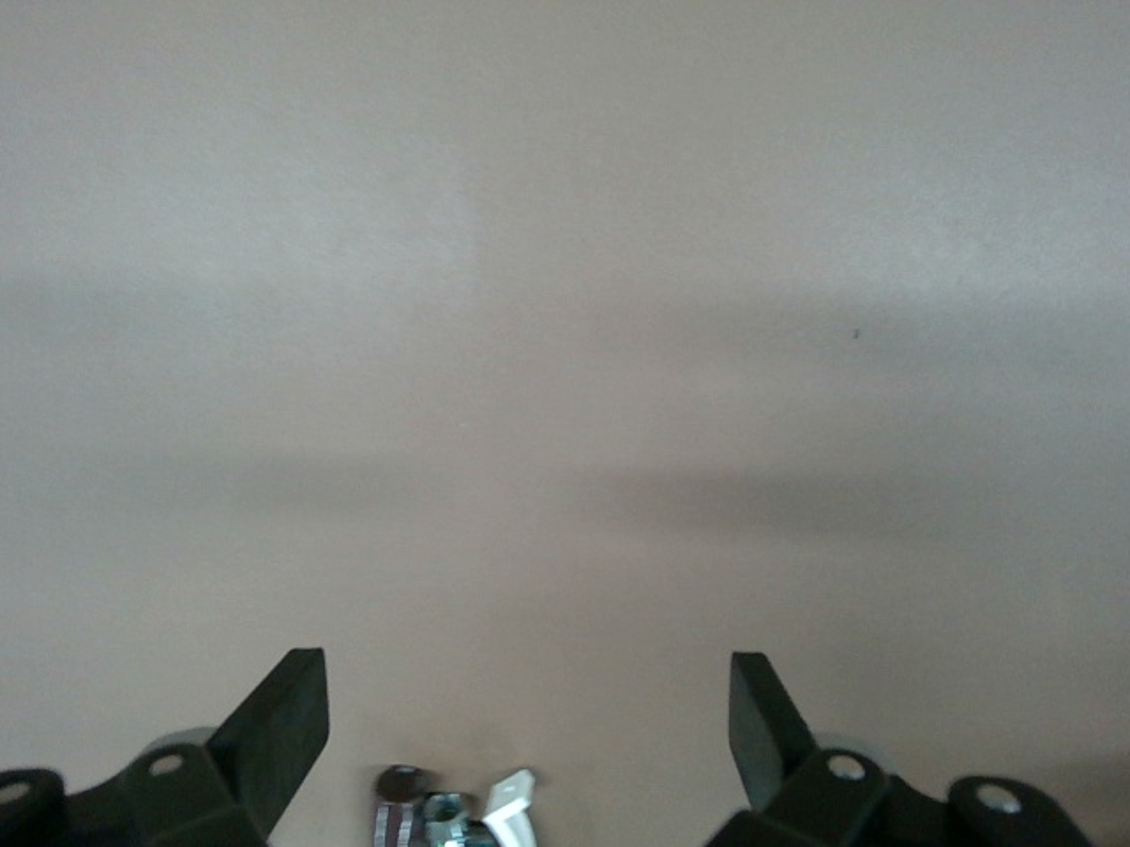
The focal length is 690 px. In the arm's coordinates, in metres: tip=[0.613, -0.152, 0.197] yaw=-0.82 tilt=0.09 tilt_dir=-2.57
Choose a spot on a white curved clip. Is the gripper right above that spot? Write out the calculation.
White curved clip: pixel (507, 821)
Going straight down, the gripper lands at: (557, 481)
Gap right in the image ≈ -0.031 m
Gap up in the image ≈ -0.195 m
Image right, in the arm's axes = (cos(yaw), sin(yaw)) = (cos(-0.82), sin(-0.82)) = (0.682, -0.731)
Image up, in the arm's axes = (-sin(yaw), cos(yaw)) = (0.731, 0.682)
Move = gap right * image right + gap up * image up = -0.031 * (0.682, -0.731) + (-0.195) * (0.731, 0.682) = (-0.164, -0.110) m
Target = tip + move = (0.613, -0.152) + (-0.164, -0.110) = (0.449, -0.262) m
Length of the move = sqrt((-0.164)^2 + (-0.110)^2) = 0.197 m
Lined up (within 0.02 m)? 0.197 >= 0.02, so no
